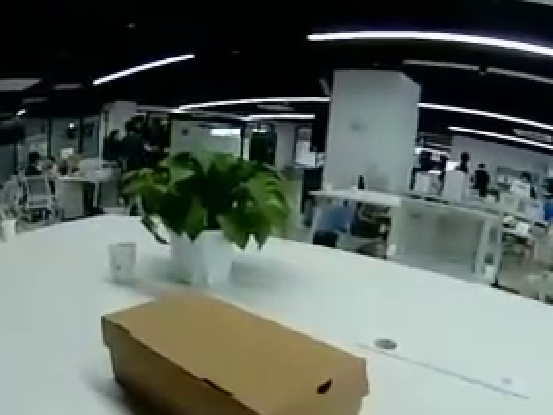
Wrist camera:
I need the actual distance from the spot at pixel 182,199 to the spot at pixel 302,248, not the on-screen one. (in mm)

585 mm.

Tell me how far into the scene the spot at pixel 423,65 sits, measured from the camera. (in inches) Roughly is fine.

214 in.

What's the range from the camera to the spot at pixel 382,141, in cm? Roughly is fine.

584 cm.

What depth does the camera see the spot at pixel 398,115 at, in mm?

5789 mm.

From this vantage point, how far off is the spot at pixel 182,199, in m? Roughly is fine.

0.84 m.

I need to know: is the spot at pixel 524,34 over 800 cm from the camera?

No.

